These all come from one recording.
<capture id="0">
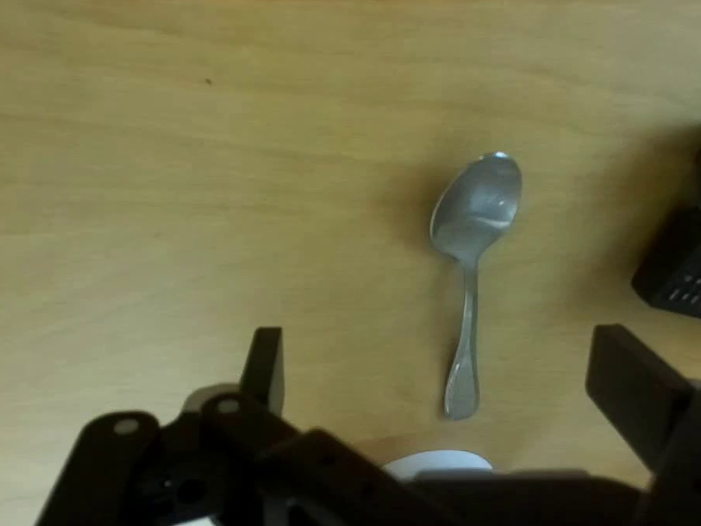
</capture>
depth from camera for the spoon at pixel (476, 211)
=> That's 25.5 centimetres.
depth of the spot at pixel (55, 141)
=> Around 20.8 centimetres.
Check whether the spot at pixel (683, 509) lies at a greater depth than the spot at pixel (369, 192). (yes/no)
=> no
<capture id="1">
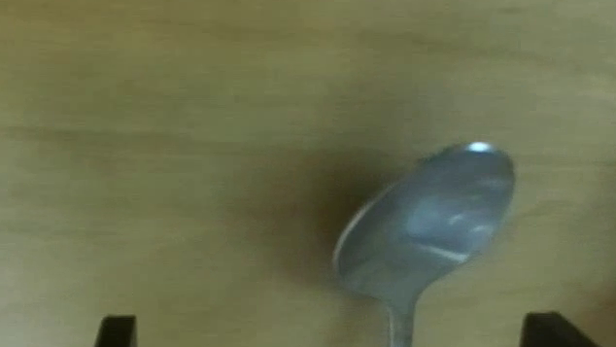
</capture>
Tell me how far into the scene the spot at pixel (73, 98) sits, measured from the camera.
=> 13.7 centimetres.
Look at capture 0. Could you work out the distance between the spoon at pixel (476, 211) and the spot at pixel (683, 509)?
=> approx 18.6 centimetres
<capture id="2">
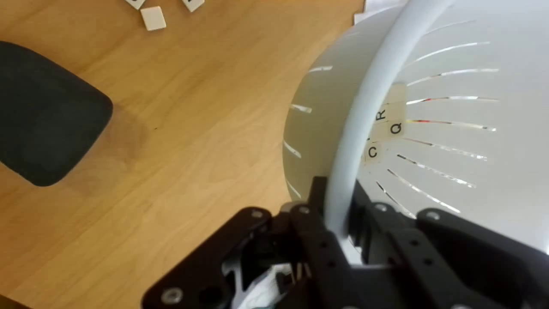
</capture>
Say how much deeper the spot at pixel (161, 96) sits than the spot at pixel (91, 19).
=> Just about 5.2 centimetres.
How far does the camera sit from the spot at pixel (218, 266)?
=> 9.3 centimetres.
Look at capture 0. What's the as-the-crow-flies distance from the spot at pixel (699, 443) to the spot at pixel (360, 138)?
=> roughly 17.2 centimetres
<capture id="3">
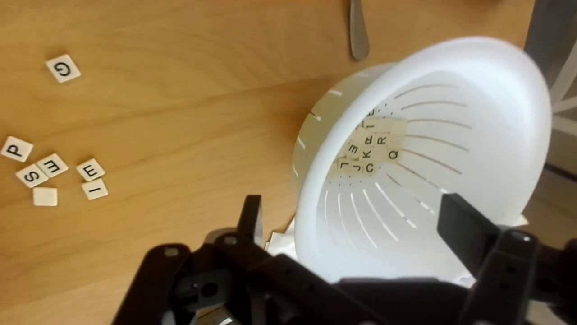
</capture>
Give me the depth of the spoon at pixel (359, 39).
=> It's 36.8 centimetres away.
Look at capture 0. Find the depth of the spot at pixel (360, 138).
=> It's about 23.8 centimetres away.
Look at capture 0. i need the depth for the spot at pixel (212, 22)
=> Depth: 19.9 centimetres.
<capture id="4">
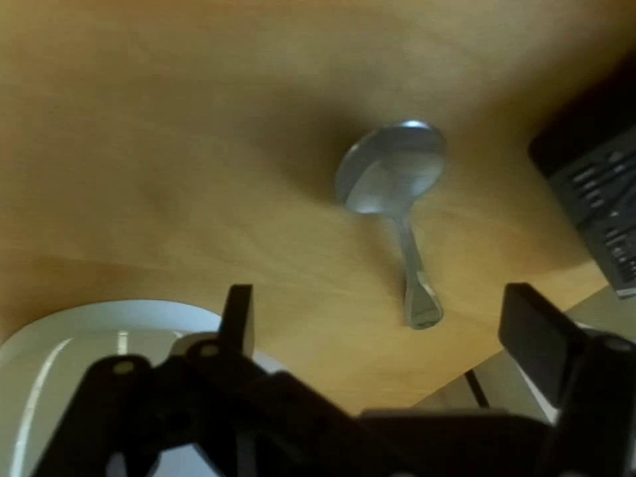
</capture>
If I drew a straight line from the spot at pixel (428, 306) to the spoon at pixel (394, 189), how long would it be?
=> Estimated: 11.0 centimetres.
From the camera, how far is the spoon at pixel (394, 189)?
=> 18.8 centimetres from the camera.
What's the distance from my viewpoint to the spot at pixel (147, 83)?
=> The depth is 13.4 centimetres.
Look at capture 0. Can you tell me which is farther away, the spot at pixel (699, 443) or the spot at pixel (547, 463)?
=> My answer is the spot at pixel (547, 463).
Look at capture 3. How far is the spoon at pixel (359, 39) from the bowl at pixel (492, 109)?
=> Straight line: 15.4 centimetres.
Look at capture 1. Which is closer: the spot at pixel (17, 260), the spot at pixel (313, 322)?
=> Closer: the spot at pixel (17, 260)
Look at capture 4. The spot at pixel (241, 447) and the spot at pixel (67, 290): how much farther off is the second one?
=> 10.3 centimetres farther.
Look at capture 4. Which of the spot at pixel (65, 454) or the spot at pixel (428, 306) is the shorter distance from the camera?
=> That would be the spot at pixel (65, 454).
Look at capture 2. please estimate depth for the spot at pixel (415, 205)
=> About 27.7 centimetres.
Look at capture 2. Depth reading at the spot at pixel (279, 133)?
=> Maybe 42.3 centimetres.
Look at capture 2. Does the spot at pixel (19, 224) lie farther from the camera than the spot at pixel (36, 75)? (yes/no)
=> yes
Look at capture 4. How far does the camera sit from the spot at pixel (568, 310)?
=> Roughly 33.6 centimetres from the viewpoint.
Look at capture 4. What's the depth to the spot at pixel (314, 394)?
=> It's about 9.2 centimetres away.
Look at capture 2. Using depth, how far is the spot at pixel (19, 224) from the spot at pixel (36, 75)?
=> Roughly 15.1 centimetres.
